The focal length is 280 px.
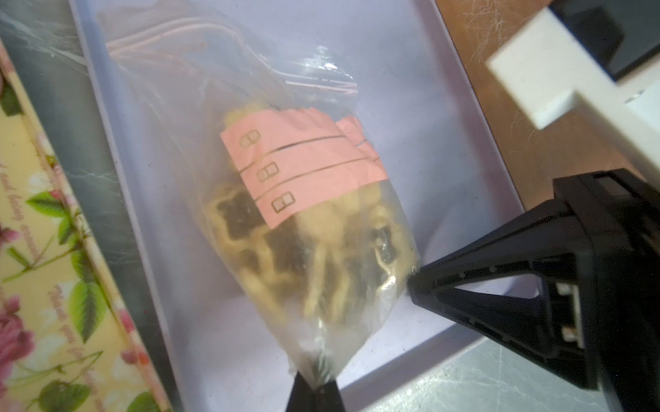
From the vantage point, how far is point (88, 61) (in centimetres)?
13.4

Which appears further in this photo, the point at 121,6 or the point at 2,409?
the point at 121,6

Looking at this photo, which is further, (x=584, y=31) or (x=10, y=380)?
(x=10, y=380)

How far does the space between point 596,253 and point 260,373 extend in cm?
14.8

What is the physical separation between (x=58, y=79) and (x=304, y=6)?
0.149 meters

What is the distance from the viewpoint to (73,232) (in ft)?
0.415

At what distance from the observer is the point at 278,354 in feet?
0.465

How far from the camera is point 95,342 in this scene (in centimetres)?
12.1

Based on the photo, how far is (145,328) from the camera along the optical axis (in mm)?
129

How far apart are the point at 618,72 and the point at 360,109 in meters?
0.120

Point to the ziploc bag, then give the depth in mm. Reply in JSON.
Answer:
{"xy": [315, 177], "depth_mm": 99}

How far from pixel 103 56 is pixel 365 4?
16.9cm

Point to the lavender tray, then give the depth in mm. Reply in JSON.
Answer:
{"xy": [422, 100], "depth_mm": 199}

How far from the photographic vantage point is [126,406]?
4.69 inches

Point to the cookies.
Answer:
(255, 225)

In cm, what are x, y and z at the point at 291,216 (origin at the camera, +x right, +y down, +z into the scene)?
(-1.3, 0.3, 9.5)

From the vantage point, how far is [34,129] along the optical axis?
0.122 meters

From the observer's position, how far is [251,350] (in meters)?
0.138

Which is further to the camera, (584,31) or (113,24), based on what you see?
(113,24)

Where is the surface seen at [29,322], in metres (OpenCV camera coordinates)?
(-0.134, 0.049, 0.115)
